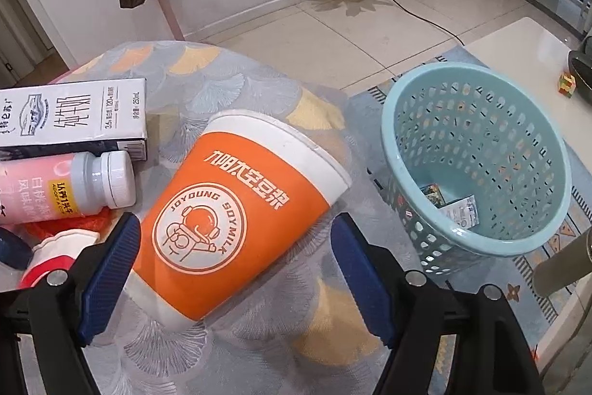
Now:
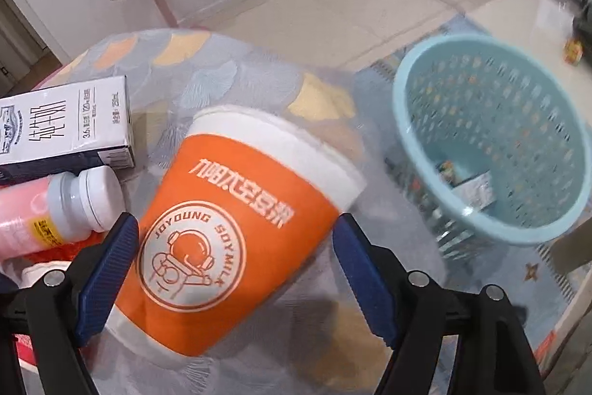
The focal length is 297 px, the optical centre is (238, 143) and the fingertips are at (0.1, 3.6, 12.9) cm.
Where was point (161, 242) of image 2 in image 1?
[175, 214]
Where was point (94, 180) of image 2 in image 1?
[115, 161]
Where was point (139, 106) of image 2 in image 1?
[154, 108]
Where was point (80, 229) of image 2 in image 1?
[97, 204]
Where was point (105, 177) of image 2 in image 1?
[124, 160]
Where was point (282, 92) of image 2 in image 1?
[283, 104]
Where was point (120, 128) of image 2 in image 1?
[139, 123]
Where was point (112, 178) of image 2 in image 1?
[130, 165]
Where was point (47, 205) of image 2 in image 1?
[70, 173]
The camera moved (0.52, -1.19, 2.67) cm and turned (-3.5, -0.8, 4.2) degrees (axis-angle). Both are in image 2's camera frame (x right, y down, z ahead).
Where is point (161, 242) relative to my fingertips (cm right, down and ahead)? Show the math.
Same point in image 1: (175, 214)
Lens distortion: small
With the camera's turn undone = (175, 214) rotated by (3.5, 0.8, -4.2) degrees = (185, 199)
Disparity in y = 199 - 242 = -43 px
Pixels from centre = 199 - 143 = 56 px
Depth = (focal length * move down - pixels from centre * move ahead) / disparity = (297 * (-1.19) - 56 * 2.67) / (-43) = (-353.43 - 149.52) / (-43) = -502.95 / (-43) = 11.7 cm
Right of the camera ~ -3.3 cm
Down from the camera ~ 4.1 cm
From the fingertips = (right, down, depth) - fingertips = (-3.3, 4.1, 11.7) - (0.1, 3.6, 12.9) = (-3.4, 0.5, -1.2) cm
Between the fingers? maybe
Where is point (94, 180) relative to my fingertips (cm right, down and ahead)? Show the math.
Same point in image 1: (115, 161)
Lens distortion: too large to triangulate
Depth ~ 15.1 cm
Right of the camera ~ -8.0 cm
Down from the camera ~ 2.0 cm
From the fingertips = (right, down, depth) - fingertips = (-8.0, 2.0, 15.1) - (0.1, 3.6, 12.9) = (-8.1, -1.6, 2.2) cm
Between the fingers? no
